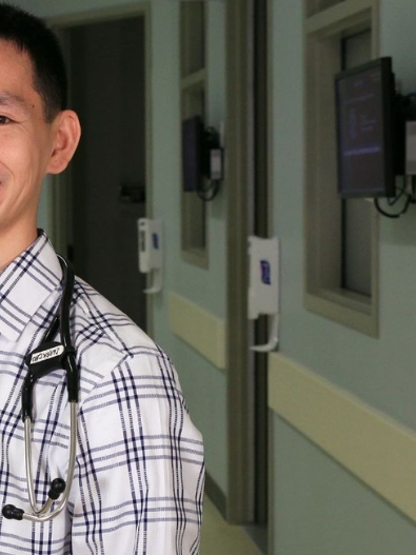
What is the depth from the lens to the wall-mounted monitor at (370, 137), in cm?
278.5
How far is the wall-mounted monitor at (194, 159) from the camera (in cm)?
509.4
